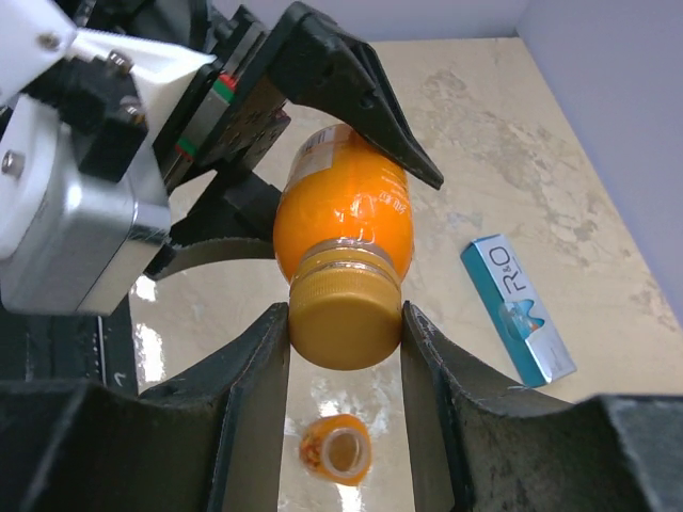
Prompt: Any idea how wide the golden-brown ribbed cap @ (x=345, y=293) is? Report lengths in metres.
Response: 0.04

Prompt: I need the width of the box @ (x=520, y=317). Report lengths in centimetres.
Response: 6

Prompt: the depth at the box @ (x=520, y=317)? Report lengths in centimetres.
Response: 50

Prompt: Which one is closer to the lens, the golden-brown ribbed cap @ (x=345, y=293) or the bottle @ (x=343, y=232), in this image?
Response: golden-brown ribbed cap

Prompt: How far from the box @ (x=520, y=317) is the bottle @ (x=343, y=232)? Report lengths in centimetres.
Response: 41

